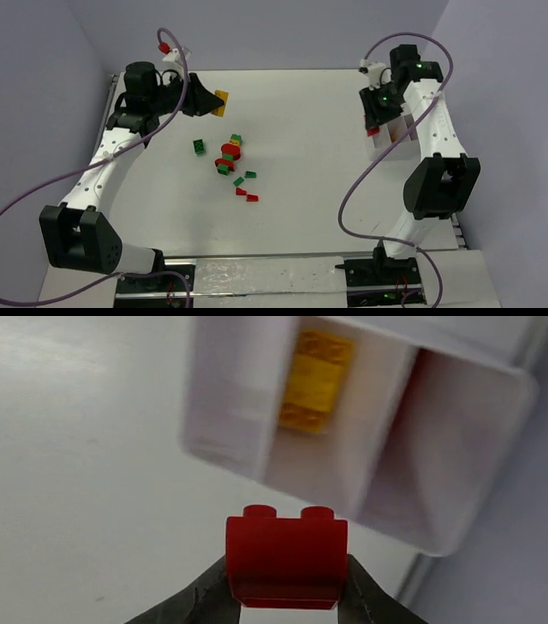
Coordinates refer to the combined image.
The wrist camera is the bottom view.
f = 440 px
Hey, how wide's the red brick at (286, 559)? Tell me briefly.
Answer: I'd estimate 3.2 centimetres.
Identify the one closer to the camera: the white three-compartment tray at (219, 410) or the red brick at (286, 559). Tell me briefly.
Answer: Looks like the red brick.
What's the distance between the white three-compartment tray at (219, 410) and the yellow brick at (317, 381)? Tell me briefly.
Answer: Around 7.3 centimetres.
